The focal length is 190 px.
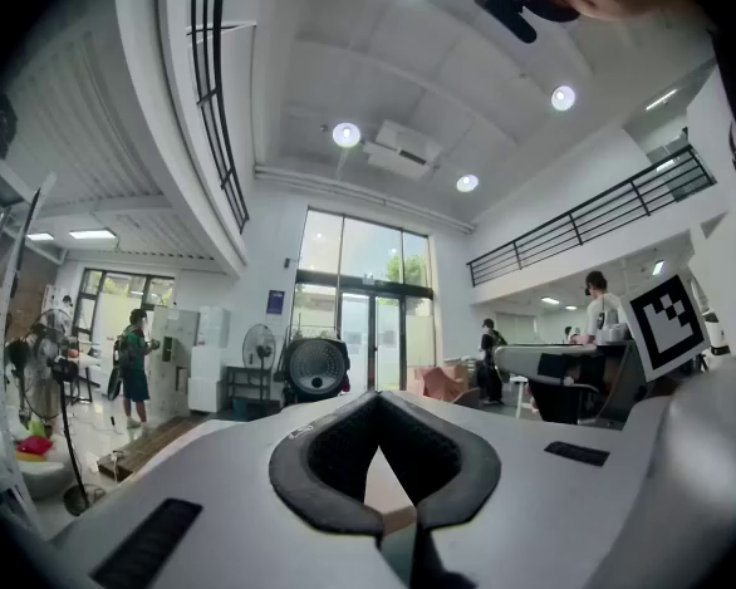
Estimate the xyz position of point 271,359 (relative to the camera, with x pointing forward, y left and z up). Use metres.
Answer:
(3.010, 1.662, -1.120)

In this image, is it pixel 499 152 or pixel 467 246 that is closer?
pixel 499 152

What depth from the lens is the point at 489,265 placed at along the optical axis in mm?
4711

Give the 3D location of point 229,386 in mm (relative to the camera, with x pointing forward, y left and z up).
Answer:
(2609, 2325, -1513)

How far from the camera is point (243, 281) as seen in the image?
325.1cm

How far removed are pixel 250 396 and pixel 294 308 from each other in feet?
5.99

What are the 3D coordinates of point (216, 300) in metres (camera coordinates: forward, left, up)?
(2.986, 2.762, -0.101)

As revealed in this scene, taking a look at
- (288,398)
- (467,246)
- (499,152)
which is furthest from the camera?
(467,246)

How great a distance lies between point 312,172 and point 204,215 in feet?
10.92

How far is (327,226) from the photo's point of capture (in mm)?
4431

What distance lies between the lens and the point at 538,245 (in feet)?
11.03

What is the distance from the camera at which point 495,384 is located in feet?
10.89

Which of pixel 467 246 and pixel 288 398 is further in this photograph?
pixel 467 246

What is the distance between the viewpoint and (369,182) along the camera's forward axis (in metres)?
4.66

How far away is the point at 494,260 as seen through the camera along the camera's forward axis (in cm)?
454.1

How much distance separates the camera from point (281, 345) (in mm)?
3217

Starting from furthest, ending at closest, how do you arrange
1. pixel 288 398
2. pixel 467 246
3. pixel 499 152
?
pixel 467 246 → pixel 499 152 → pixel 288 398

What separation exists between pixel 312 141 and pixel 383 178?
2092 mm

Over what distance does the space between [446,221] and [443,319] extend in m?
2.86

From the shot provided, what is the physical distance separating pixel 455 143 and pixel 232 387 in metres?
6.79

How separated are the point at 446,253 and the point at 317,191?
3.81 meters

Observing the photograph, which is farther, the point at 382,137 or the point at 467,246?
the point at 467,246

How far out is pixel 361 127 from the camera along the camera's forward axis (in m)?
3.40
